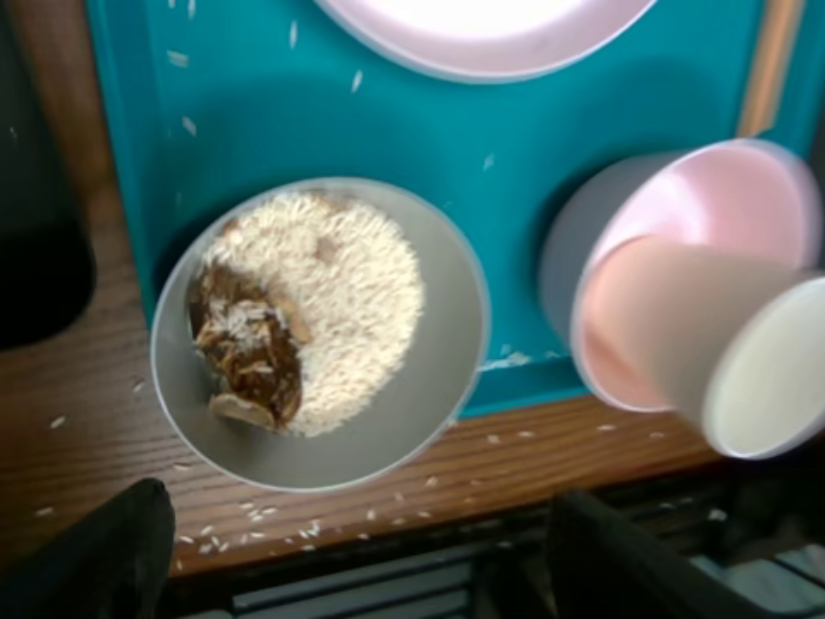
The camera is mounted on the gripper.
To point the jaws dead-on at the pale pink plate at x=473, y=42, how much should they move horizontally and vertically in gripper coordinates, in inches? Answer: right: 1.7 in and up: 2.8 in
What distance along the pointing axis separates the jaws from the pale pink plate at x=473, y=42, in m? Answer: around 0.162 m
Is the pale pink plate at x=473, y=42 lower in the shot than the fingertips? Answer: no
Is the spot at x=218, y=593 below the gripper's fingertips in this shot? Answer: yes
